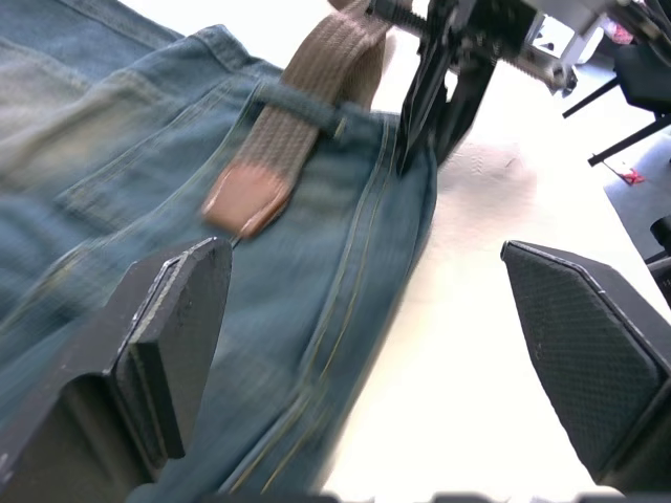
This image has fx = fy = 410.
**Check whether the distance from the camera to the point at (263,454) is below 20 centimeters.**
Yes

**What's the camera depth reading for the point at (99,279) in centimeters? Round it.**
The camera sees the point at (99,279) at a depth of 18 centimeters.

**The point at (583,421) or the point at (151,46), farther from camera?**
Comparing how far the point at (583,421) and the point at (151,46) are from the camera, the farther is the point at (151,46).

